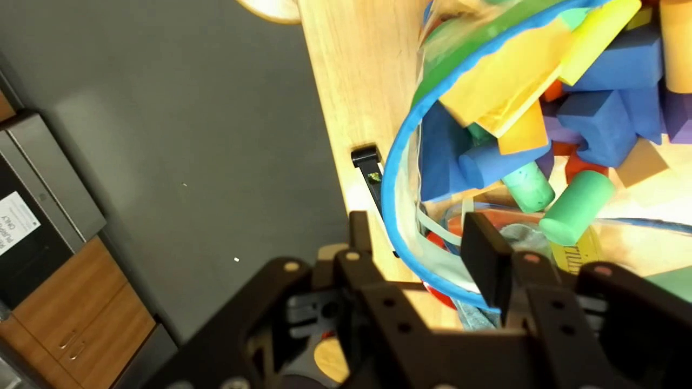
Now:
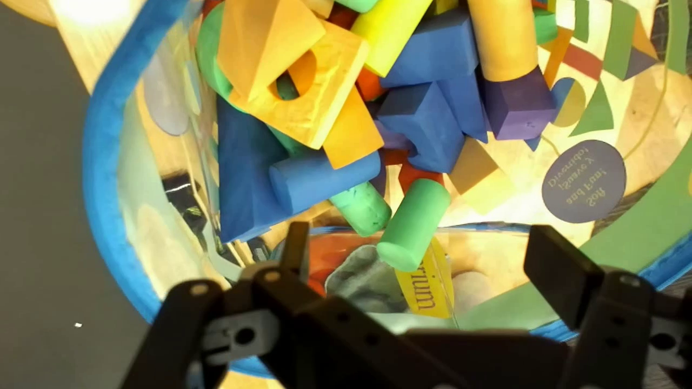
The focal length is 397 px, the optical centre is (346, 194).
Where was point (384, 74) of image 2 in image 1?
[572, 83]
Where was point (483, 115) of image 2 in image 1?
[660, 121]
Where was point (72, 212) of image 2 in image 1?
[246, 165]
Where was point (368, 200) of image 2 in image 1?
[537, 183]
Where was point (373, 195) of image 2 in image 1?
[541, 180]
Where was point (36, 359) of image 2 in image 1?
[207, 278]
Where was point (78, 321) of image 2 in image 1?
[237, 256]
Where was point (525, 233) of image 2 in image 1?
[686, 233]
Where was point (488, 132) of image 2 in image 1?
[663, 135]
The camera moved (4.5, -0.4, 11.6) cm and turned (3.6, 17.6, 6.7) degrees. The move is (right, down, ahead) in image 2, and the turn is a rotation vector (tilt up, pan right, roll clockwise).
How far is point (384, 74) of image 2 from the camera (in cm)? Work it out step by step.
In image 1: (572, 83)
Lens distortion: small
Without the rotation = (572, 83) rotated by (-3.6, -17.6, -6.7) degrees = (418, 104)
Shift in x = 418 - 384 = 34 px
Pixels from centre = 418 - 346 = 72 px
Depth = (focal length × move right - pixels from centre × move ahead) / shift = (397 × 4.5 - 72 × 11.6) / 34 = (1786.5 - 835.2) / 34 = 951.3 / 34 = 28.0 cm
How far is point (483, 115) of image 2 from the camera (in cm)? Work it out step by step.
In image 1: (660, 121)
Lens distortion: small
Without the rotation = (660, 121) rotated by (-3.6, -17.6, -6.7) degrees = (487, 132)
Shift in y = 132 - 115 = 17 px
Pixels from centre = 132 - 194 = -62 px
Depth = (focal length × move down - pixels from centre × move ahead) / shift = (397 × (-0.4) - (-62) × 11.6) / 17 = (-158.8 - (-719.2)) / 17 = 560.4 / 17 = 33.0 cm
